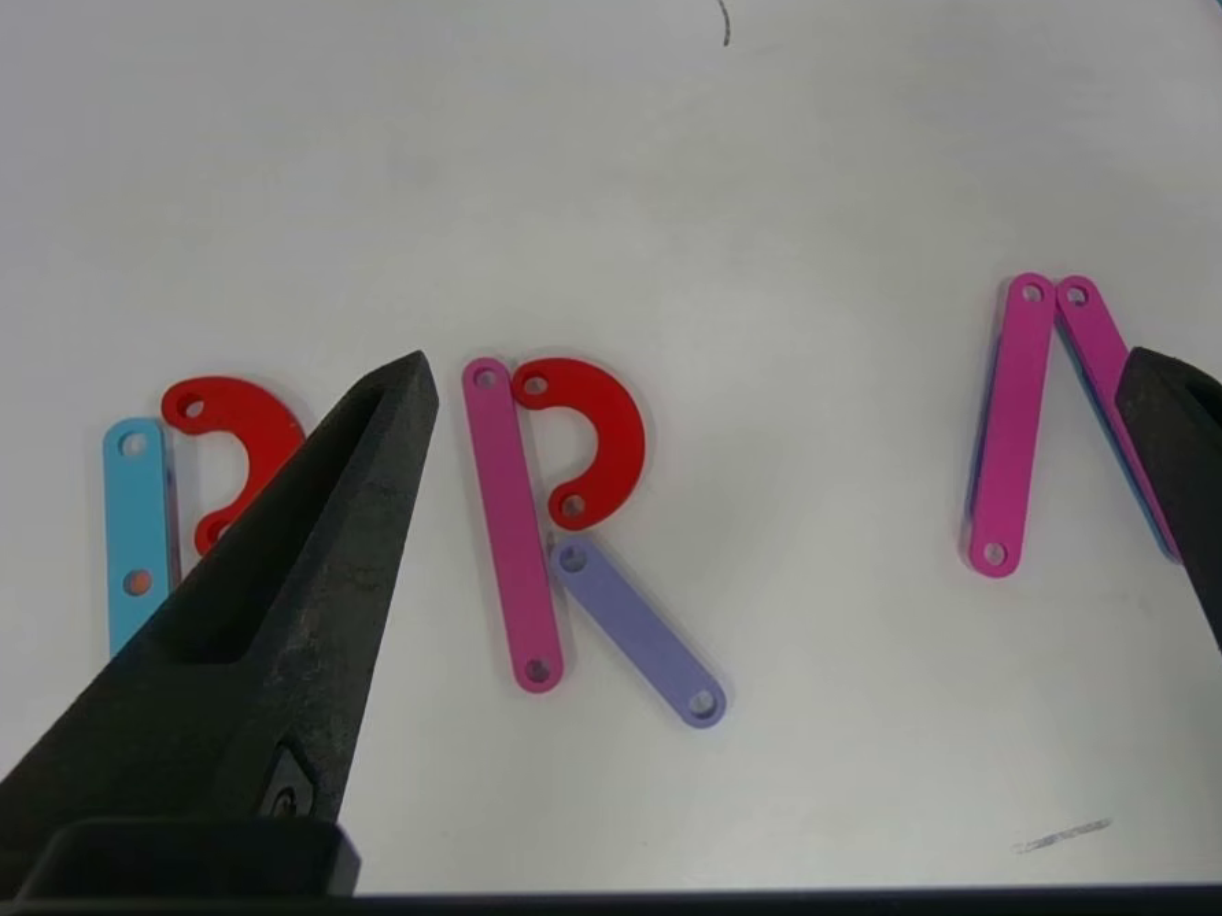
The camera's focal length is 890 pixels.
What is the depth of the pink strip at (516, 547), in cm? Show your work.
Actual span ≈ 13.1 cm
Edge pixels: (483, 358), (542, 691)
Apparent span = √((542 − 483)² + (691 − 358)²) = 338 px
Depth = focal length × actual span ÷ apparent span = 890 × 13.1 ÷ 338 = 34.5 cm
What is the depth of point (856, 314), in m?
0.382
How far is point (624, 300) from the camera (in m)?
0.373
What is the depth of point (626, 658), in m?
0.330
